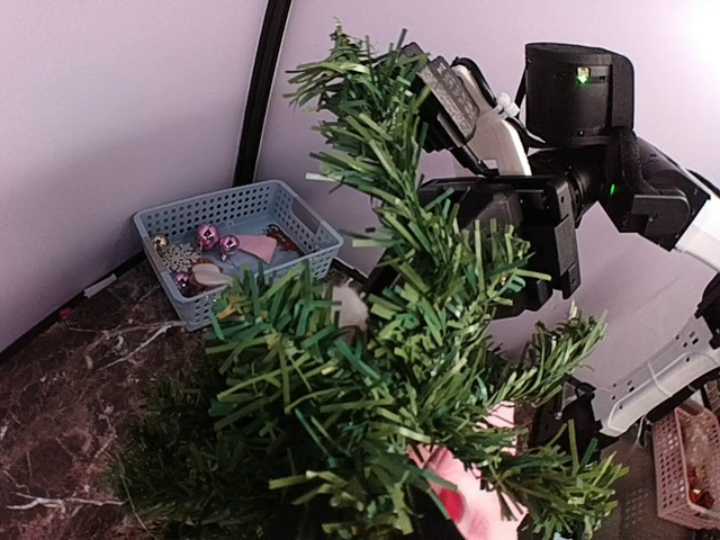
What is the depth value of point <187, 54>? I need it in centimeters. Round it. Say it as you would aloud.
Answer: Forty-eight centimetres.
From this vantage point, how far off is point <252, 34>? I need it in centimeters. Round it. Say it as you would aloud.
Answer: Fifty-seven centimetres.
What's the distance to point <655, 98> from the camera position? I need it in centimeters. Round it. Say it as you would aloud.
Answer: Thirty-eight centimetres.
Not the pixel distance, the real one: how far is point <119, 200> from point <655, 98>? I need it in centimeters. Round it. Say it as you would aloud.
Answer: Eighty-one centimetres.
Looking at this photo, what's the depth of point <585, 413>? I need it in centimeters. Round it. Say it as you would aloud.
Answer: Forty-four centimetres.
Figure out whether point <119, 200> or point <340, 522> is nearer the camera.
Answer: Point <340, 522>.
What's the camera's distance to point <681, 206>? I need it in centimeters. Round it. Say it as you would aloud.
Answer: Nineteen centimetres.
